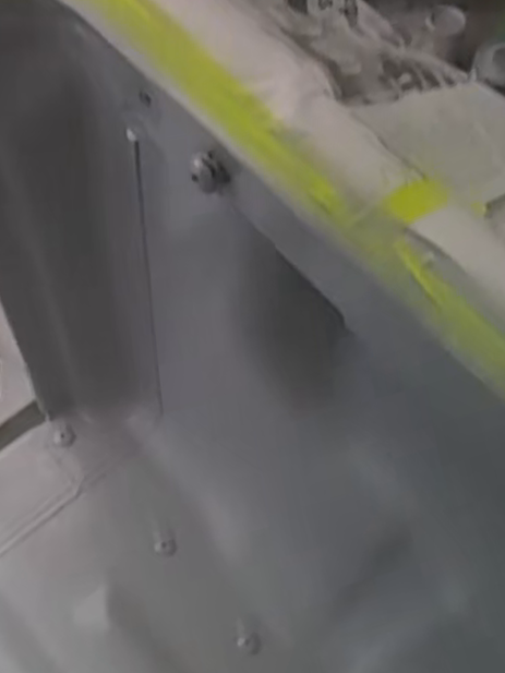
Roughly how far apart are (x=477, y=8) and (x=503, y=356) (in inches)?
54.49

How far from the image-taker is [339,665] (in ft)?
2.394

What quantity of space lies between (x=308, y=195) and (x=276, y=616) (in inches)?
18.95

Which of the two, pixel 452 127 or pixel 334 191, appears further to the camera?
pixel 452 127

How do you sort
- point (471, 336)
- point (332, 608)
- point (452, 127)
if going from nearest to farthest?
point (471, 336)
point (452, 127)
point (332, 608)

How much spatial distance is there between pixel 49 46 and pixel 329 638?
0.536m

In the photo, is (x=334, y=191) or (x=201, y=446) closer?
(x=334, y=191)

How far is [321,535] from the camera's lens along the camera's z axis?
2.437 ft

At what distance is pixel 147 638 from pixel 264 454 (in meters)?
0.199

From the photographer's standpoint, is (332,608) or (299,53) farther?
(332,608)

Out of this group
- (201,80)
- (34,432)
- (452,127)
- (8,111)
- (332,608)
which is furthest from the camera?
(34,432)

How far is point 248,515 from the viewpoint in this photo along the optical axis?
2.532 ft

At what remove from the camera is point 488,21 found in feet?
5.105

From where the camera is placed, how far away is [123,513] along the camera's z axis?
0.795m

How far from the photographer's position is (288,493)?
2.493 ft

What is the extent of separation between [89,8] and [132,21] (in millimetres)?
22

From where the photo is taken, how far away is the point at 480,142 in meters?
0.469

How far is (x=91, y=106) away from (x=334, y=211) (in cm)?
21.1

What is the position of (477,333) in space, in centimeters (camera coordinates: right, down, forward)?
(9.4, -0.1, 35.0)

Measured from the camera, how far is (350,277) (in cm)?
38.5

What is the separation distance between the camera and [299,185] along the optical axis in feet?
1.268

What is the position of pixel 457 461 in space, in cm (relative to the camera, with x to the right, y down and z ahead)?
(11.3, 6.9, 45.9)

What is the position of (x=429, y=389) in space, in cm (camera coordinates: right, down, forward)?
(9.0, 2.7, 42.6)
